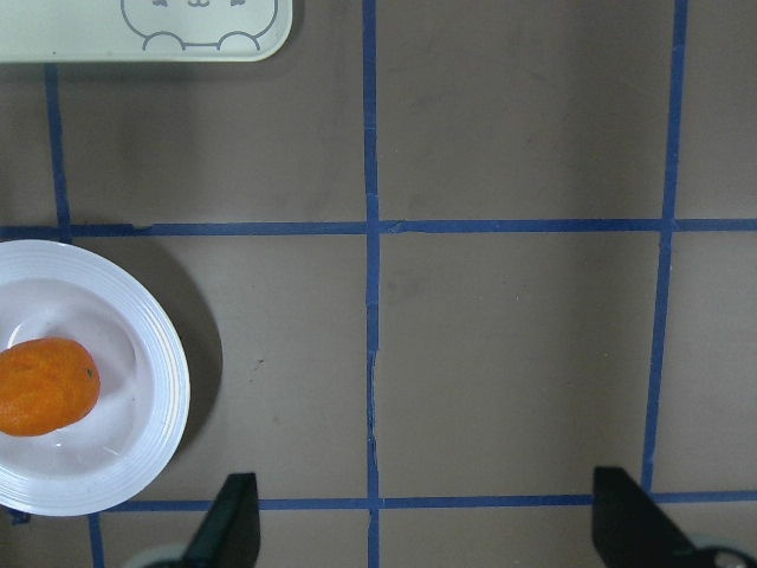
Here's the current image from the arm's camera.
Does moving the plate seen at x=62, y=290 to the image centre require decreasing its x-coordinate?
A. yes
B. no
B.
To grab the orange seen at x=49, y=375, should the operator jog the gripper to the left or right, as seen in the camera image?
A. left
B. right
A.
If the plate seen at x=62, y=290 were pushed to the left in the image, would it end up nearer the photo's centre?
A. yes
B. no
B.
